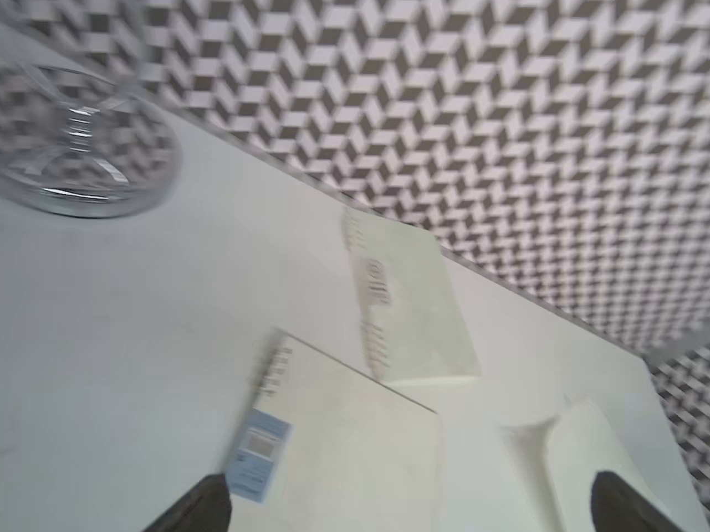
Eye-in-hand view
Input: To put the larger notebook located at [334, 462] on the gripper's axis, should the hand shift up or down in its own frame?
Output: Move the gripper down.
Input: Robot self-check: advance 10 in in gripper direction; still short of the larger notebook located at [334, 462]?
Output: no
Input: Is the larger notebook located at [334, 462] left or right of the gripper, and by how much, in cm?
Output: From here, 4.0 cm to the left.
